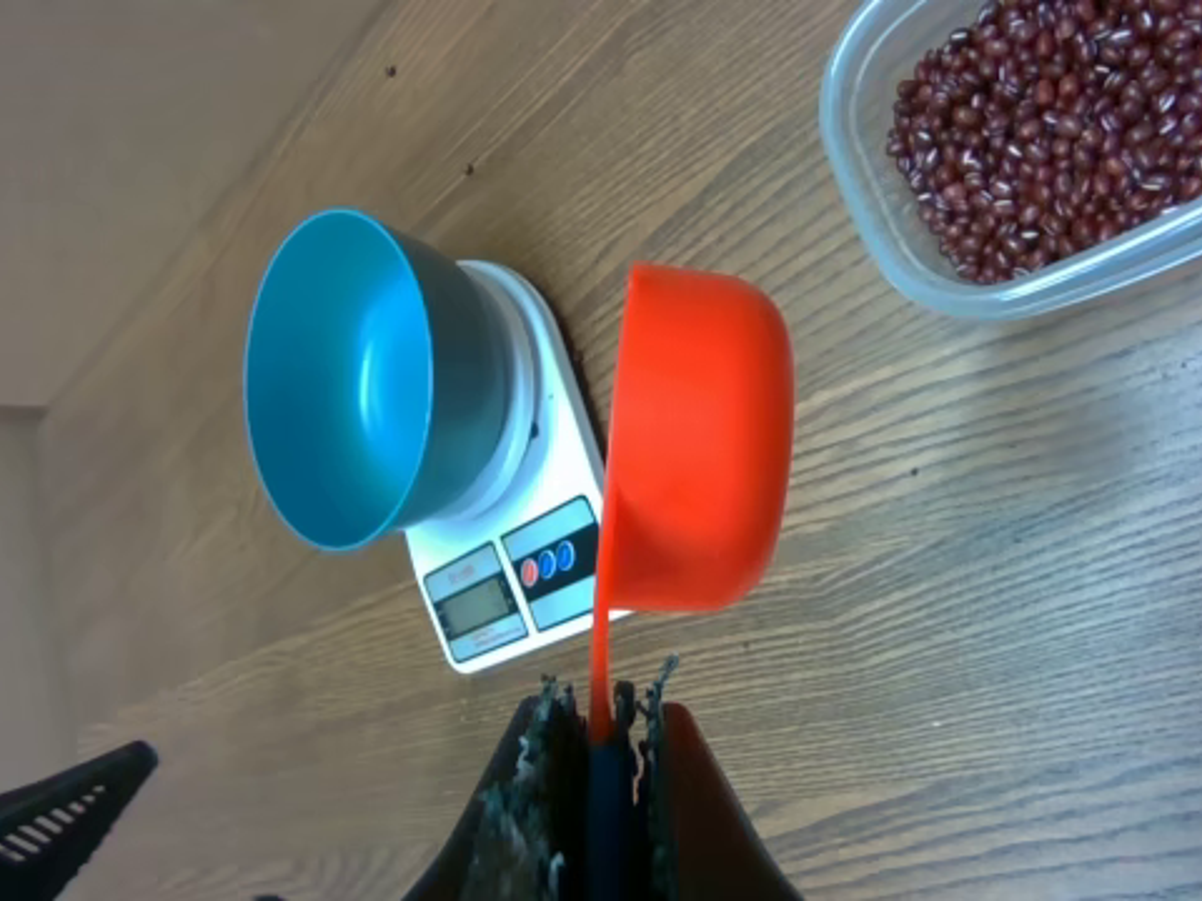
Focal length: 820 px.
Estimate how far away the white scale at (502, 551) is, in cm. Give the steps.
True size ≈ 21.1 cm
Opposite edges: (489, 664), (529, 283)
Size in the image = √((529 − 489)² + (664 − 283)²) = 383 px
Distance from the camera = focal length × true size / size in the image = 820 × 21.1 / 383 = 45.2 cm
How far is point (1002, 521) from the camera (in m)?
0.303
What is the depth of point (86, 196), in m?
0.633
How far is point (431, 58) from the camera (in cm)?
50.8
